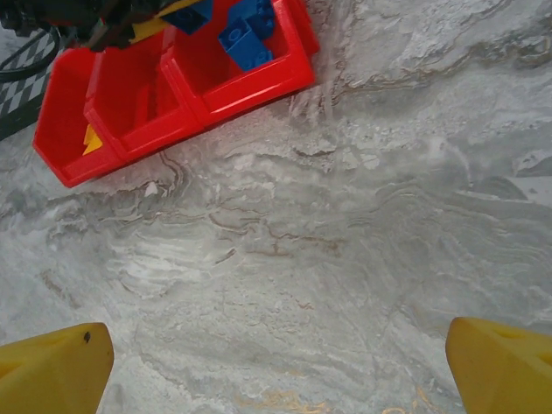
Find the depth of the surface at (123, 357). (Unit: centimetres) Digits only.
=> 33.7
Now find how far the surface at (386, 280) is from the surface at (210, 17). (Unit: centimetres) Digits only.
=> 24.5
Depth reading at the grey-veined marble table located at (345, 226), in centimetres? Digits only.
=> 25.5
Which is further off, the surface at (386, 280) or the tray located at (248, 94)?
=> tray located at (248, 94)
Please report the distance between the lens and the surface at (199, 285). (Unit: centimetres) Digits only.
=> 31.3
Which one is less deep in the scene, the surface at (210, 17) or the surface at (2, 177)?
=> surface at (210, 17)
